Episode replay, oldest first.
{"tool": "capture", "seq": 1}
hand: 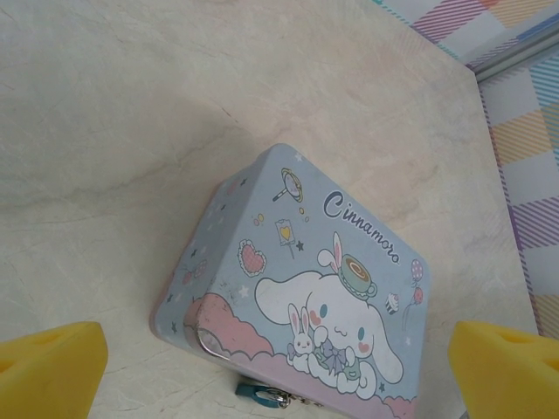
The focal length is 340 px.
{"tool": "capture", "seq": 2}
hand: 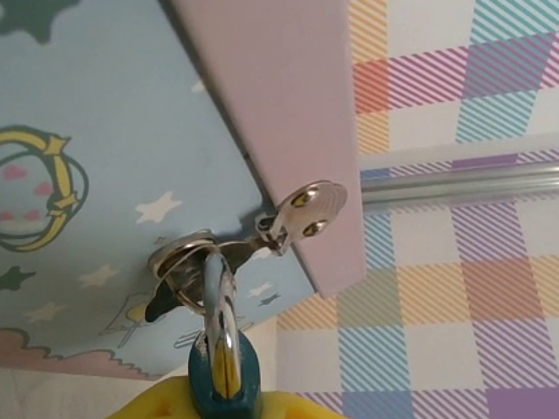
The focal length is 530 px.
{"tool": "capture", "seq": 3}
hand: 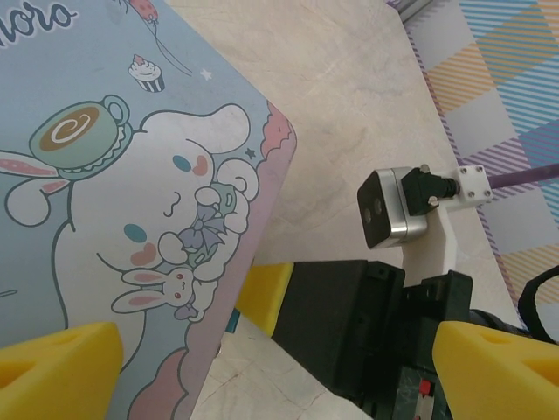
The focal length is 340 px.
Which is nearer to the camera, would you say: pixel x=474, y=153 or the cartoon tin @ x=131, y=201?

The cartoon tin @ x=131, y=201, it seems.

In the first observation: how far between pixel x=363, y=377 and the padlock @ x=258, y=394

It comes to 6.5 centimeters.

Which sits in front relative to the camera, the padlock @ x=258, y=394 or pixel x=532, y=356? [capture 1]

Pixel x=532, y=356, I think.

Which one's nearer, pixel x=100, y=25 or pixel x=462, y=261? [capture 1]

Pixel x=100, y=25 is closer.

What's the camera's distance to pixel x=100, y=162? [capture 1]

It's about 21.6 centimeters away.

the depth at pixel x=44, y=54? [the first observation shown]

21.1 centimeters from the camera.

